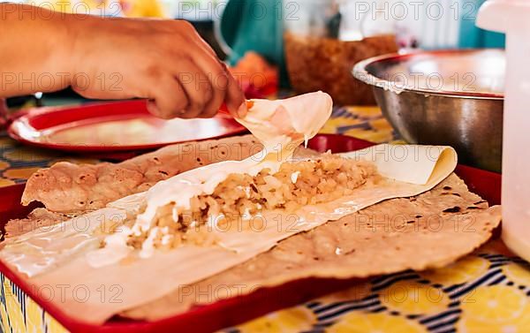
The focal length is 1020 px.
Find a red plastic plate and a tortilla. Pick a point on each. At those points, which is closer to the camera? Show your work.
Red plastic plate: pixel (114, 128), depth ≈ 102.5 cm
Tortilla: pixel (357, 245), depth ≈ 67.9 cm
Depths: 67.9 < 102.5
Closer: tortilla
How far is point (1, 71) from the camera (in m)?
0.716
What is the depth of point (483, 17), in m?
0.649
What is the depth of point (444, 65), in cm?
103.2
